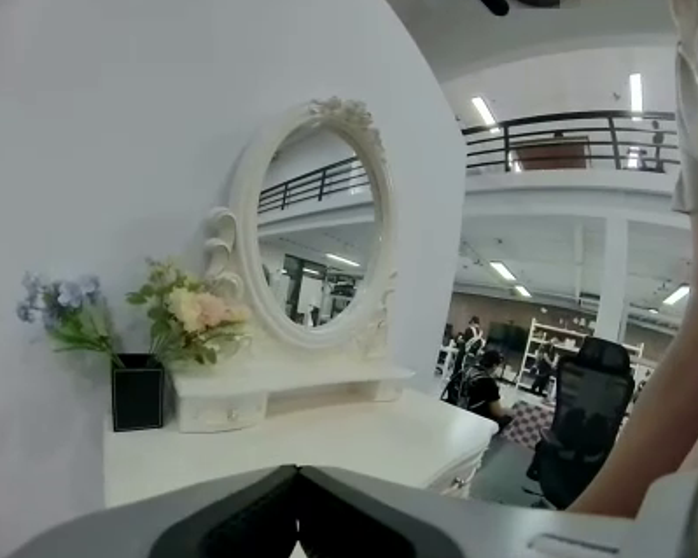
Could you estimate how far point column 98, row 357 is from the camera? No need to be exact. 36cm
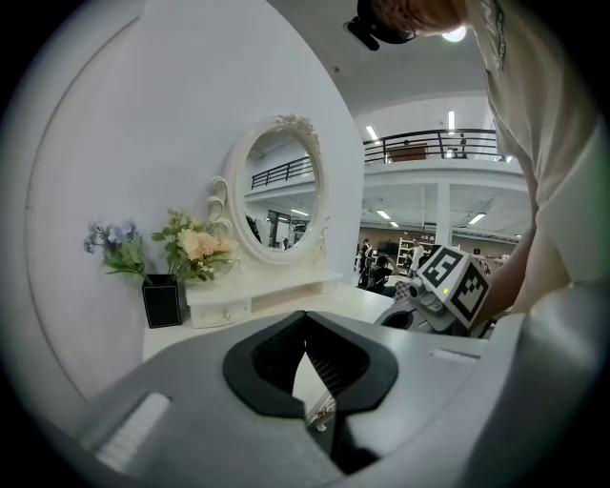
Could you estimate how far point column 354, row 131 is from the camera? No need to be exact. 112cm
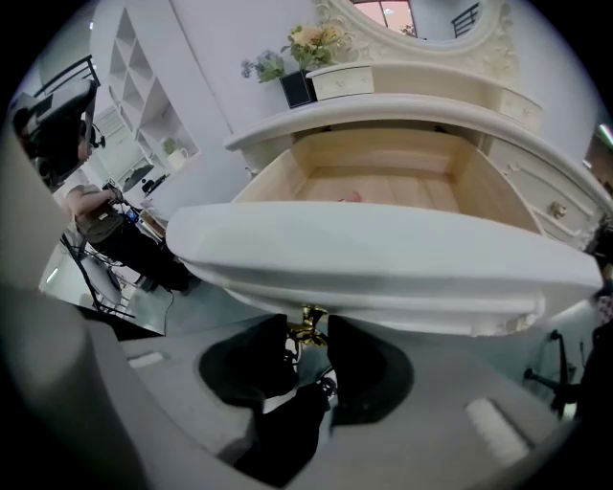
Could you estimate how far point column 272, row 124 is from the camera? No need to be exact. 20cm
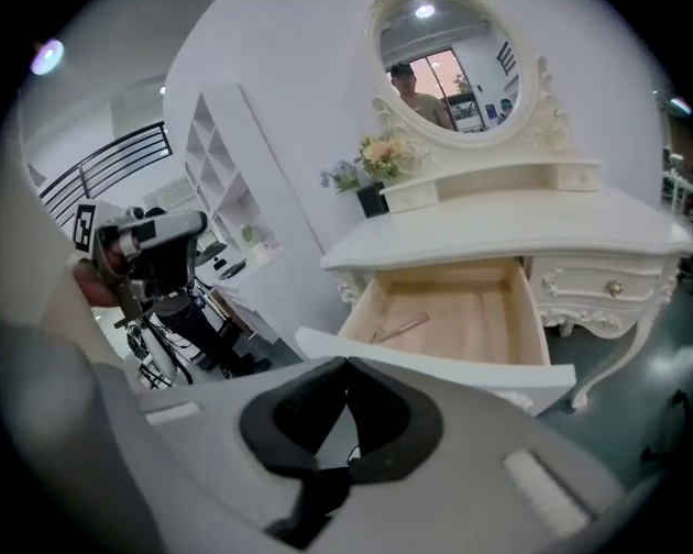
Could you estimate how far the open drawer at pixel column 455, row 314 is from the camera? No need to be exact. 31cm
